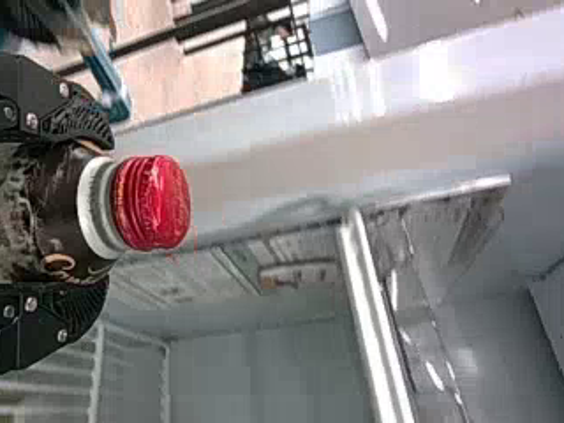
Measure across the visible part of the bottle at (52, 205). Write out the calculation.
Physical size: about 5.1 cm
Edges: (52, 145), (52, 281)
Apparent size = 281 - 145 = 136 px
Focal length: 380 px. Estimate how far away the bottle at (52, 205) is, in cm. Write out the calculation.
Distance = focal length * physical size / apparent size = 380 * 5.1 / 136 = 14.2 cm
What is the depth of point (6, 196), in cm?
13.5
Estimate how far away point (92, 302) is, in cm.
15.7
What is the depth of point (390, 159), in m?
0.21
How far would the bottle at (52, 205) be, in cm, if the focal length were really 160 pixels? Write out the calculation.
Distance = focal length * physical size / apparent size = 160 * 5.1 / 136 = 6.0 cm
